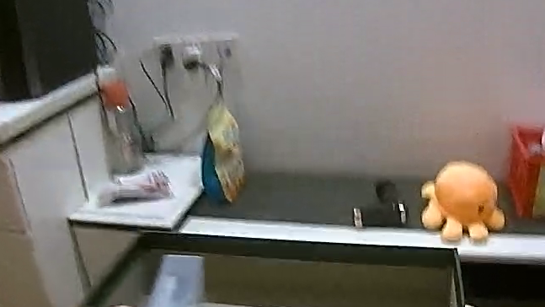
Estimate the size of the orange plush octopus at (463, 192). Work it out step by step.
Actual size ≈ 16.3 cm
Endpoints: (463, 161), (463, 235)
Size in pixels = 235 - 161 = 74 px
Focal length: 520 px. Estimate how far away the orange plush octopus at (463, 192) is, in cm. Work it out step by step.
Distance from the camera = focal length * actual size / size in pixels = 520 * 16.3 / 74 = 114.5 cm
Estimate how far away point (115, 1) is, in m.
1.370
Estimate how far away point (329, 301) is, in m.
0.432
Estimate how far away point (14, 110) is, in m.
1.094
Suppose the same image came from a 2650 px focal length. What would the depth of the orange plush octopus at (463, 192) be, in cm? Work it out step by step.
Distance from the camera = focal length * actual size / size in pixels = 2650 * 16.3 / 74 = 583.7 cm
